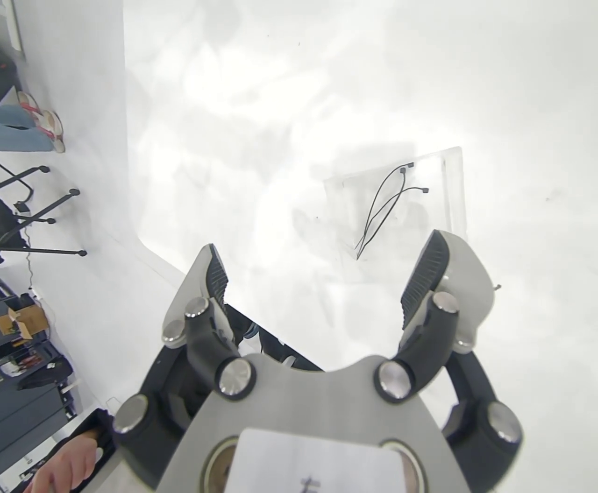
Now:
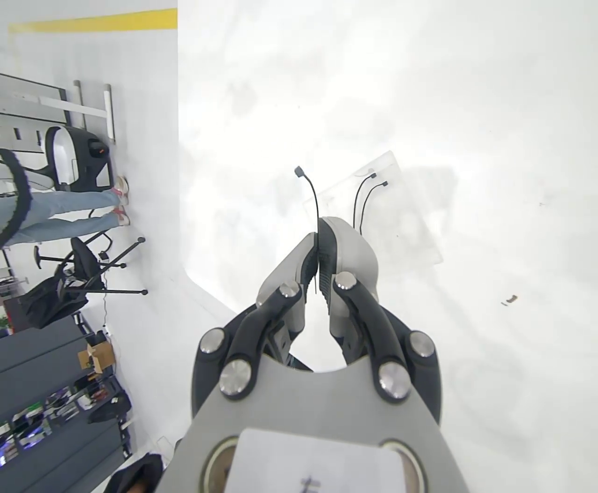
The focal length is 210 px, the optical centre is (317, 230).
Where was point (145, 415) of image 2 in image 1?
[91, 378]
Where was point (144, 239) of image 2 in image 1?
[78, 191]
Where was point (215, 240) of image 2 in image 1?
[177, 202]
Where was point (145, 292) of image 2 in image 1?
[82, 253]
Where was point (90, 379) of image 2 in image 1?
[16, 345]
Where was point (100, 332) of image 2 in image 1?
[25, 295]
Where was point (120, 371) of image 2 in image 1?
[56, 336]
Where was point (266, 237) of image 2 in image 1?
[243, 204]
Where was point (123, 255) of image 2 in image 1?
[49, 208]
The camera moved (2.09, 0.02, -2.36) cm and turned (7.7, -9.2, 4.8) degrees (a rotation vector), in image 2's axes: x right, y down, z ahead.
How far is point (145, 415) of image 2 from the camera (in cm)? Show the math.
In image 1: (91, 378)
Lens distortion: small
With the camera's turn undone = (91, 378) rotated by (-7.7, 9.2, -4.8) degrees = (148, 416)
Shift in x = 148 - 145 = 3 px, too small to triangulate
Depth by eye ≈ 294.8 cm
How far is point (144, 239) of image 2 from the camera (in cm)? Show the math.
In image 1: (78, 191)
Lens distortion: small
With the camera's turn undone = (78, 191) rotated by (-7.7, 9.2, -4.8) degrees = (145, 239)
Shift in x = 145 - 144 = 1 px, too small to triangulate
Depth by eye ≈ 209.0 cm
